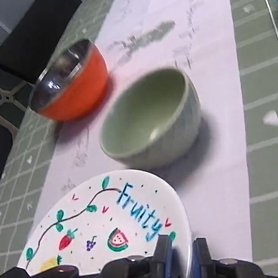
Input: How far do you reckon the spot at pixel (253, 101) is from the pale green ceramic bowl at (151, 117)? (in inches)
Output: Close to 4.0 inches.
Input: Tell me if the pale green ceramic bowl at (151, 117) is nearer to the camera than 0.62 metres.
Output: yes
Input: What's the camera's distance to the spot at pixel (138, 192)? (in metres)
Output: The camera is 0.190 metres from the spot at pixel (138, 192).
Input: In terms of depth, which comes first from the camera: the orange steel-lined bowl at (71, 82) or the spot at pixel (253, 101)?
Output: The spot at pixel (253, 101) is in front.
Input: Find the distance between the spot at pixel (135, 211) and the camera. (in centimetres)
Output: Close to 18.9 centimetres.
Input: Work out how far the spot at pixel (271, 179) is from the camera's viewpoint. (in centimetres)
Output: The depth is 22.1 centimetres.
